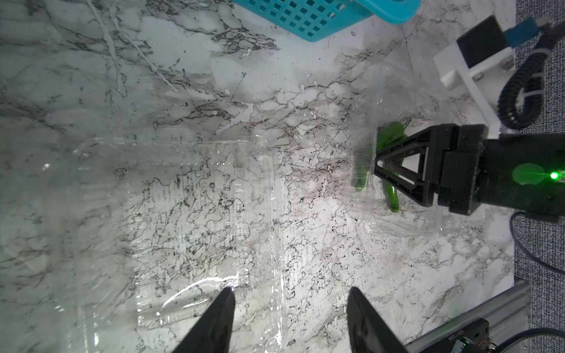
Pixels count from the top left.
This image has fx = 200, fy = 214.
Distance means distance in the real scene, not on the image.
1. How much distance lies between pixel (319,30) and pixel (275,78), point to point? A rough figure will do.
Around 6 cm
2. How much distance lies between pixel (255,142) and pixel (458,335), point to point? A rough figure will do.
Around 46 cm
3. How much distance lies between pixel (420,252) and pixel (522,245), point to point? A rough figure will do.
Around 32 cm
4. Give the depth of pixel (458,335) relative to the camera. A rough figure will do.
Around 34 cm
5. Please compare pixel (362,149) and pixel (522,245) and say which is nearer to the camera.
Pixel (362,149)
